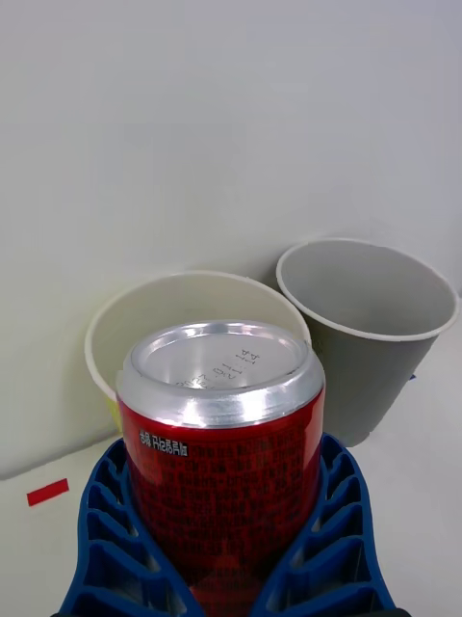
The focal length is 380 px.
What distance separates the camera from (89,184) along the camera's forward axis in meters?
0.33

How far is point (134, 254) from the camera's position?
1.286 feet

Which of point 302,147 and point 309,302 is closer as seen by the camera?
point 302,147

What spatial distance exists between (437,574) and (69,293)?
19.20 inches

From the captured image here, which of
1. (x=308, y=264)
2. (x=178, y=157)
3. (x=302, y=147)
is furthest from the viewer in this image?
(x=308, y=264)

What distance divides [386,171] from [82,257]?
40.3 centimetres

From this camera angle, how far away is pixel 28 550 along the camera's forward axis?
40.3cm

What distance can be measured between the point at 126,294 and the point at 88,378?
0.13 m

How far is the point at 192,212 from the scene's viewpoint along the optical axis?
0.40 meters

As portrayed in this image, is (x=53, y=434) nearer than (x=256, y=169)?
No

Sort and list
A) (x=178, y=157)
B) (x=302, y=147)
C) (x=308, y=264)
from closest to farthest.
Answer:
1. (x=178, y=157)
2. (x=302, y=147)
3. (x=308, y=264)

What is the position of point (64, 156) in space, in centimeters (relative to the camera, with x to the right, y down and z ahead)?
(-13.6, -12.7, 31.1)

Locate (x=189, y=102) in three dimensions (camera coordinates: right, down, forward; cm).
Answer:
(-3.6, -18.5, 33.5)

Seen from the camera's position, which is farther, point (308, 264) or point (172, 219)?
point (308, 264)

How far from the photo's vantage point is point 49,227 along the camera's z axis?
33.6cm

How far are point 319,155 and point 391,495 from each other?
42.4cm

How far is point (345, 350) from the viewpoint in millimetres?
390

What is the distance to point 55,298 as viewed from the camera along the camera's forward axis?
37.6 cm

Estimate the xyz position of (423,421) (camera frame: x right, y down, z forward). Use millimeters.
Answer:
(291, 166, 562)

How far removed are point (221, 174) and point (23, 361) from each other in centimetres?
28.5

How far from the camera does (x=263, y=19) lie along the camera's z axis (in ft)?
1.07

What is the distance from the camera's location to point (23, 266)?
1.128ft

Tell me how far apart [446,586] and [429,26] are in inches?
23.51
